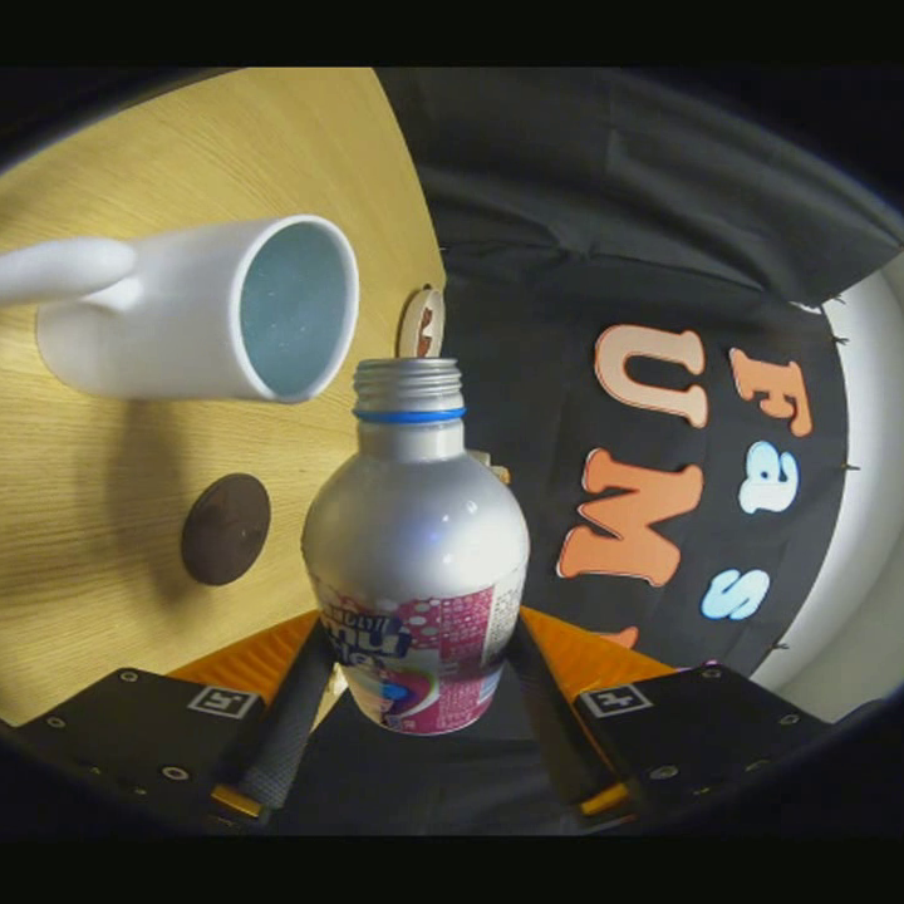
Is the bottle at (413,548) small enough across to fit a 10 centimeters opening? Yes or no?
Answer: yes
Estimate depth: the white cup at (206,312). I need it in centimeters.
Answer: The depth is 8.3 centimeters.
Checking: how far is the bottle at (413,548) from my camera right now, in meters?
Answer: Somewhere near 0.095 meters.
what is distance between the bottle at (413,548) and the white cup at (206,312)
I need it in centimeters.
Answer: Close to 8.3 centimeters.
